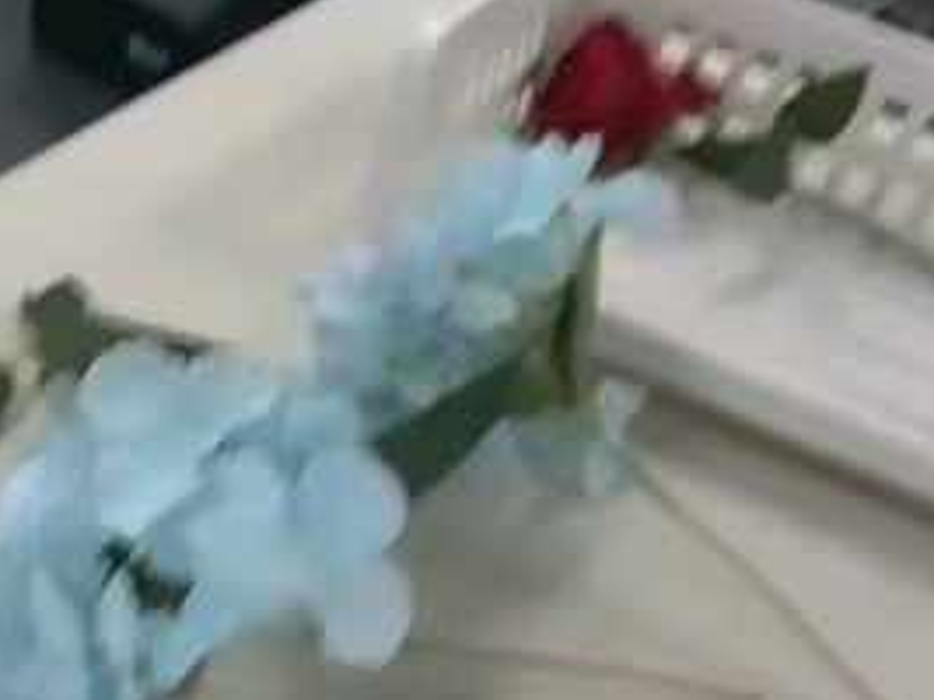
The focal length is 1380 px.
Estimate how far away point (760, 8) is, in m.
0.753
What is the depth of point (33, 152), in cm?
215.9
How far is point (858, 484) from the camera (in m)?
0.615
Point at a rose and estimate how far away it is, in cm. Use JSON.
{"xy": [613, 89], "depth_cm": 73.2}
